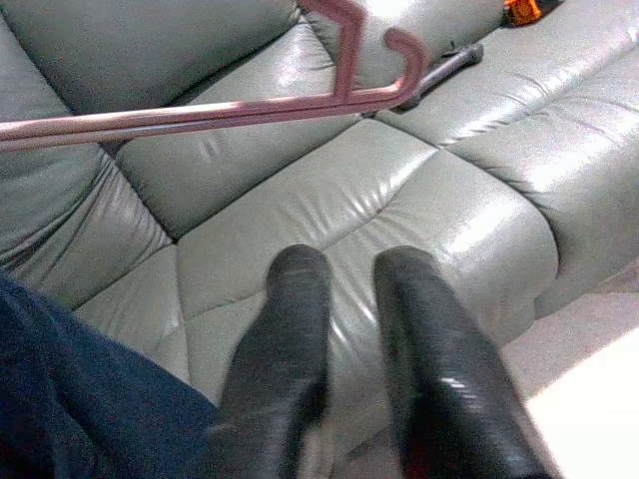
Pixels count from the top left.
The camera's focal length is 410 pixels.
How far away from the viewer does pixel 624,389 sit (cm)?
67 cm
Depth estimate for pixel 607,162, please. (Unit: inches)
21 in
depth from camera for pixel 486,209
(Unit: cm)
53 cm
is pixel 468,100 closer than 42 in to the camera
yes
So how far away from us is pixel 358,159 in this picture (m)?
0.76 m
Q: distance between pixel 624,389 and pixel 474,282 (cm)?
40 cm
